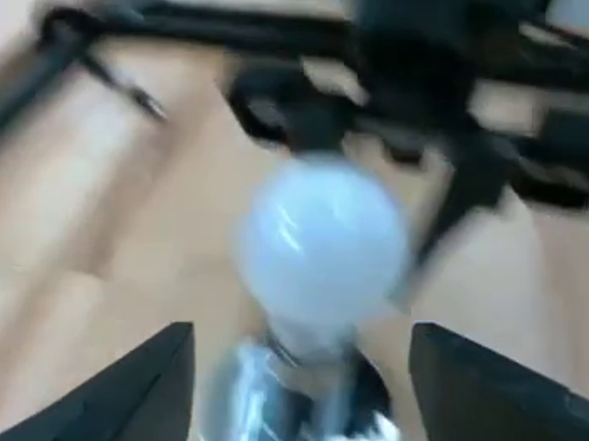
Find a bulb. Give the pixel, then the depth in cm. (x=321, y=250), 17 cm
